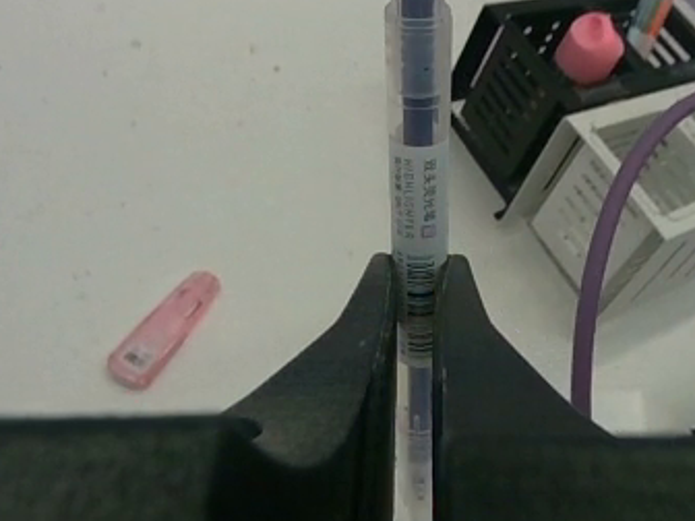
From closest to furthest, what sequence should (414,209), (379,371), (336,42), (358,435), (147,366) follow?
(358,435) < (379,371) < (414,209) < (147,366) < (336,42)

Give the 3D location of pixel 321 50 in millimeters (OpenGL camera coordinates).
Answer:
(-22, 179, -683)

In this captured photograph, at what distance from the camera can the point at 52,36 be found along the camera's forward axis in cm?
62.0

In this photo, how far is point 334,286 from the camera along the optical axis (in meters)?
0.554

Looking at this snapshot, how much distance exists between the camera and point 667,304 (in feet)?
2.021

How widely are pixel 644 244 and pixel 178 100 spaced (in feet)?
1.157

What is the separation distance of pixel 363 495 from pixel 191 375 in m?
0.452

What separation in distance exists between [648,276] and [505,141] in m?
0.150

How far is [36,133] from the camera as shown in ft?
1.864

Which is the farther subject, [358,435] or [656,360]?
[656,360]

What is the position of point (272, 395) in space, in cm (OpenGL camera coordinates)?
(-0.8, -1.4, -8.9)

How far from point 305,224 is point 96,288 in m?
0.142

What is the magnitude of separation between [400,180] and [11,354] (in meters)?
0.404

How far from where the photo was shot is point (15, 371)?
1.568 feet

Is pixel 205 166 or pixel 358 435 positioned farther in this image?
pixel 205 166

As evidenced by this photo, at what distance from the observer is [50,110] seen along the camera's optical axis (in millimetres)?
582

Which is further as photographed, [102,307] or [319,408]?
[102,307]

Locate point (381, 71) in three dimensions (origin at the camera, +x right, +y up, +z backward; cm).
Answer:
(2.9, 16.3, -68.6)

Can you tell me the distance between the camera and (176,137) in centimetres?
59.3

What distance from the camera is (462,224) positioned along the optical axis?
612mm

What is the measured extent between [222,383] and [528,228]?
0.868 ft

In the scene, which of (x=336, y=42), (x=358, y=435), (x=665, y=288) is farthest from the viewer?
(x=336, y=42)

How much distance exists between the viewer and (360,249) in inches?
22.73
